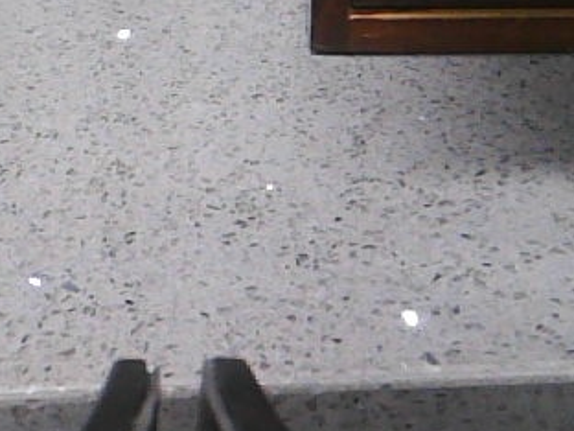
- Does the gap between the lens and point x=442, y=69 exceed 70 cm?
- No
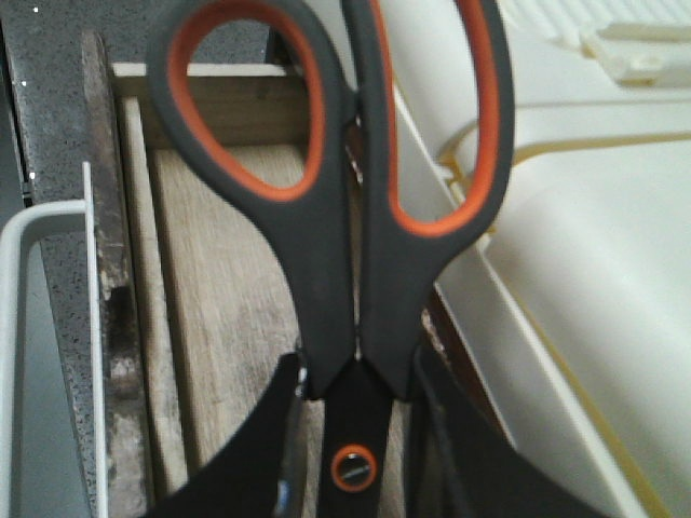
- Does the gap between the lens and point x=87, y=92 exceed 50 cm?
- No
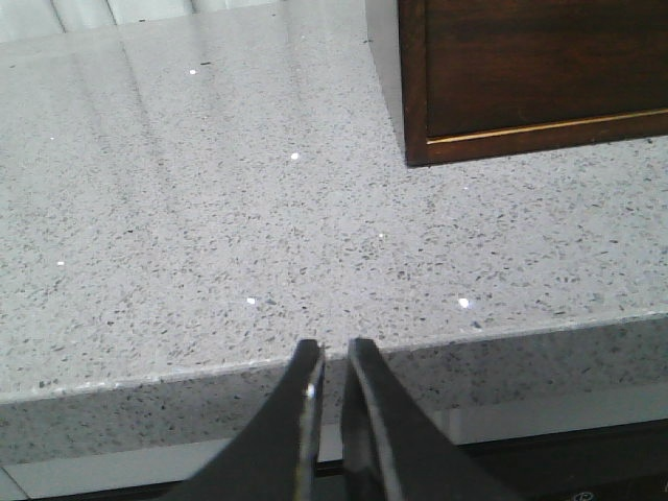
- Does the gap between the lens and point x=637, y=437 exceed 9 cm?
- Yes
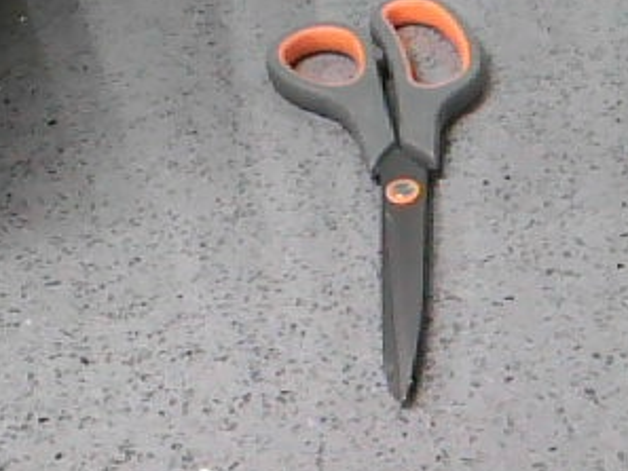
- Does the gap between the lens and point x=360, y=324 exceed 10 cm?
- Yes
